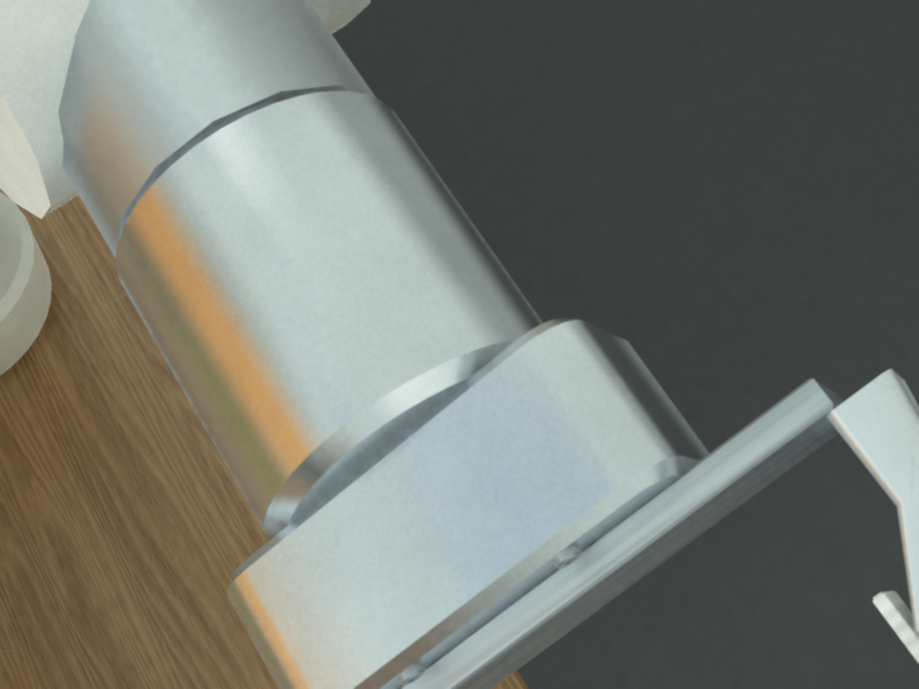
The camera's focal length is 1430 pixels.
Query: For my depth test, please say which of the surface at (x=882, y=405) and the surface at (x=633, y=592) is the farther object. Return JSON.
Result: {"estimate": "surface at (x=633, y=592)"}
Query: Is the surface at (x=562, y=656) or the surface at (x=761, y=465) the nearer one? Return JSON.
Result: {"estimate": "surface at (x=761, y=465)"}
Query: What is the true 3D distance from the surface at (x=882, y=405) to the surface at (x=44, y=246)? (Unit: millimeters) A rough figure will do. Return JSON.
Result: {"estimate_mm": 500}
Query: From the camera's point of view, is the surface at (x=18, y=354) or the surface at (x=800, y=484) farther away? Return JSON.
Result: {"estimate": "surface at (x=800, y=484)"}
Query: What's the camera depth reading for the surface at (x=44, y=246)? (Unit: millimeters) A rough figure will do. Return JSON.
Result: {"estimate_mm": 648}
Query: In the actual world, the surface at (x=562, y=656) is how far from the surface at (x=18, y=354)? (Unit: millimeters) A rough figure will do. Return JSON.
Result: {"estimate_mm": 721}
